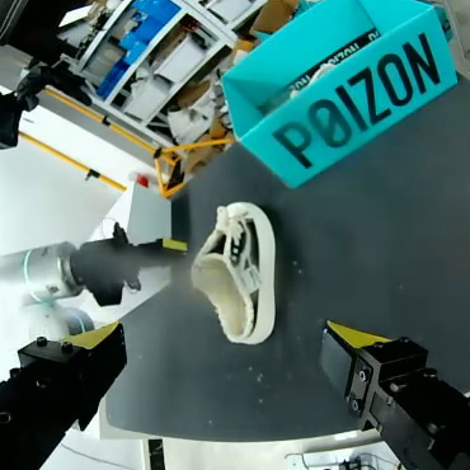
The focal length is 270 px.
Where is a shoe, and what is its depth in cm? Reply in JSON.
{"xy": [239, 267], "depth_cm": 40.0}
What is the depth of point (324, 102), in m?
0.336
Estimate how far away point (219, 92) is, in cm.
198.6
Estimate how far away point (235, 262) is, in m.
0.401
